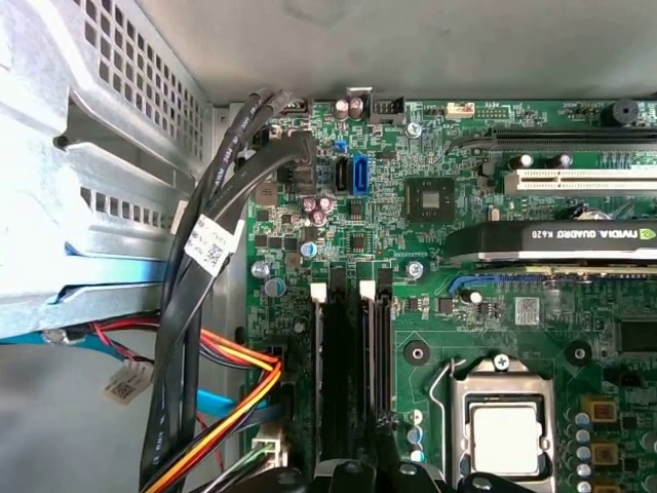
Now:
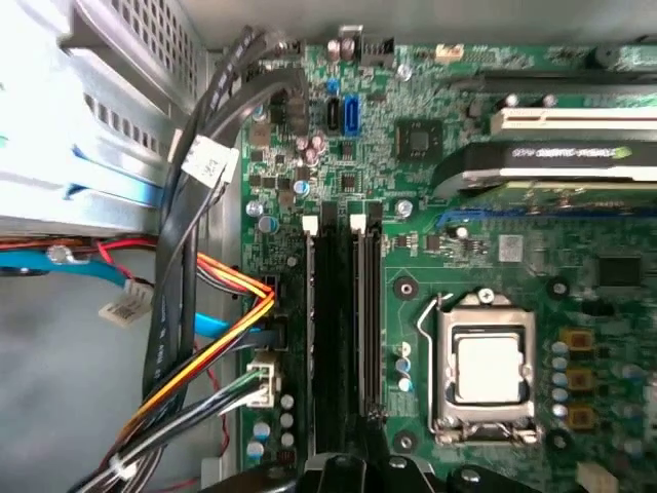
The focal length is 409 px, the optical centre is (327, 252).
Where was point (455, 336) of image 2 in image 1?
[469, 405]
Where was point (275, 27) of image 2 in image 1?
[282, 88]
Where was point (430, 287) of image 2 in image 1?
[442, 351]
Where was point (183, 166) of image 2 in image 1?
[185, 248]
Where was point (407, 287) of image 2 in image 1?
[418, 351]
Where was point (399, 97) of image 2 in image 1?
[409, 154]
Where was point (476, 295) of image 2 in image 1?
[491, 361]
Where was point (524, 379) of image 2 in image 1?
[543, 452]
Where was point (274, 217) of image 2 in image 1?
[280, 278]
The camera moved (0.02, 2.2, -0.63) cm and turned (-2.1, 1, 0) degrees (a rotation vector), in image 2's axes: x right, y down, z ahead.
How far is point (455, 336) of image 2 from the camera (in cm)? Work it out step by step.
In image 1: (469, 405)
Lens distortion: small
Corrected for the turn = (469, 405) rotated by (2.1, -1, 0) degrees = (459, 387)
Disparity in y = 387 - 336 = 51 px
Pixels from centre = 387 - 252 = 135 px
Depth = (focal length * move down - pixels from centre * move ahead) / disparity = (409 * 2.2 - 135 * (-0.63)) / 51 = (899.8 - (-85.05)) / 51 = 984.85 / 51 = 19.3 cm
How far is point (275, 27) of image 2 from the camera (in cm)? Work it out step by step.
In image 1: (282, 88)
Lens distortion: small
Corrected for the turn = (282, 88) rotated by (2.1, -1, 0) degrees = (274, 70)
Disparity in y = 70 - 27 = 43 px
Pixels from centre = 70 - 252 = -182 px
Depth = (focal length * move down - pixels from centre * move ahead) / disparity = (409 * 2.2 - (-182) * (-0.63)) / 43 = (899.8 - 114.66) / 43 = 785.14 / 43 = 18.3 cm
